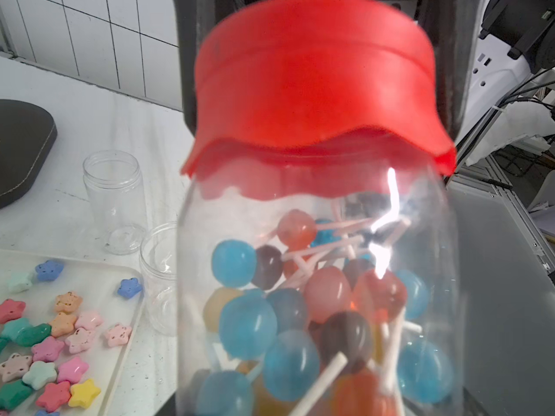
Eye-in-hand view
Q: If this photo were printed on clear film and viewed from the back, would the red lid be on the left or right of the jar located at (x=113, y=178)?
A: left
Q: Dragging both straight at the camera, does the red lid reach it after the jar?
A: no
Q: To make the jar as far from the camera as the red lid, which way would the jar need to move, toward the camera or away from the camera?
A: toward the camera
Q: If a person has spotted the jar, is looking rightward in the picture the right advice for finding the red lid?
A: yes
